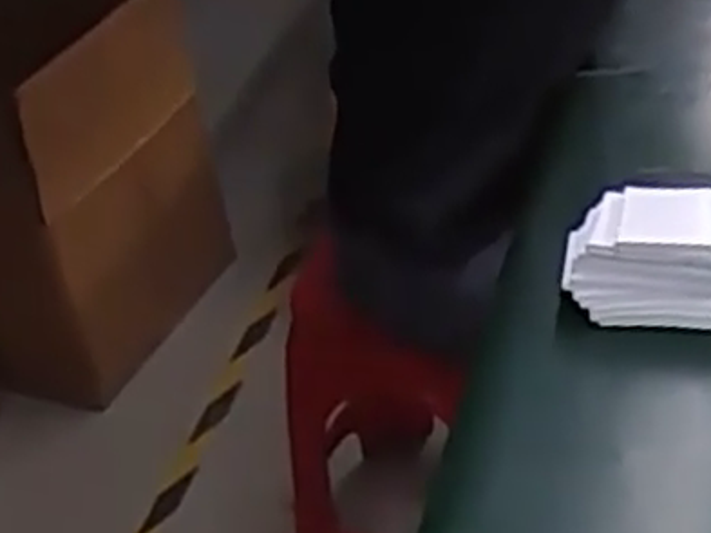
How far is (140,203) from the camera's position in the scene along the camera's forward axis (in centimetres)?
197.3

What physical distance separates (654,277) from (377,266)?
0.494m

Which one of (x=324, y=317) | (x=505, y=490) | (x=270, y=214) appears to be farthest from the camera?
(x=270, y=214)

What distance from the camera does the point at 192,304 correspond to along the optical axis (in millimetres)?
2002

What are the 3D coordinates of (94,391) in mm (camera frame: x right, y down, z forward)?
(-387, 186, 1956)

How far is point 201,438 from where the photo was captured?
1.852 m

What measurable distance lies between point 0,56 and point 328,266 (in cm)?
61.9

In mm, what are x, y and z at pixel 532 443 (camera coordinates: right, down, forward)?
(112, 112, 807)

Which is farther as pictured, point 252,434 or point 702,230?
point 252,434

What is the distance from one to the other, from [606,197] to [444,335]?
45.5 cm

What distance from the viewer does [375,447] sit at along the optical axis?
1.721 m

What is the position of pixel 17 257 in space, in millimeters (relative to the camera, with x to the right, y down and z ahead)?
(-484, -13, 1889)

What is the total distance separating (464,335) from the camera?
52.34 inches

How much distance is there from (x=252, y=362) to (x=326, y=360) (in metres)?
0.477

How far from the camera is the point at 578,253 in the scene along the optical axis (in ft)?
2.909

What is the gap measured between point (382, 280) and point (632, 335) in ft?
1.587

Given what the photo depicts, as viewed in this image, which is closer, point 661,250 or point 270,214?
point 661,250

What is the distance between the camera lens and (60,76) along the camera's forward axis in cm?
176.6

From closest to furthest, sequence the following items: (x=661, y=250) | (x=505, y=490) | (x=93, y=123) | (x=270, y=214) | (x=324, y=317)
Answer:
(x=505, y=490) < (x=661, y=250) < (x=324, y=317) < (x=93, y=123) < (x=270, y=214)

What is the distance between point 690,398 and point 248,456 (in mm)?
1040

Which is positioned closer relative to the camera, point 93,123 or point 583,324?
point 583,324

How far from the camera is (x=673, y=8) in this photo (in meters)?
1.238

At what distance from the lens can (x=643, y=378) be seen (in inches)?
33.63
